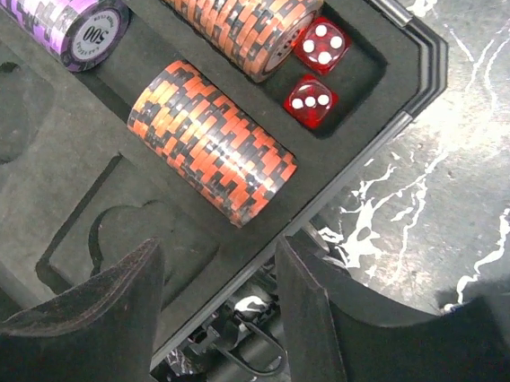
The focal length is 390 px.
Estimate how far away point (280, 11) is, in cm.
13.7
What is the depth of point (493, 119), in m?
0.187
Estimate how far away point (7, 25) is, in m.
0.183
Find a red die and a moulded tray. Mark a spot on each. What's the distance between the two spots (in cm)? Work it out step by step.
Red die: at (323, 45), depth ≈ 15.6 cm
Moulded tray: at (11, 191), depth ≈ 20.5 cm
Offset in the image plane ≈ 16.4 cm
Depth offset = 20.5 − 15.6 = 4.9 cm
Distance = √(offset in the image plane² + depth offset²) = √(16.4² + 4.9²) = 17.1 cm
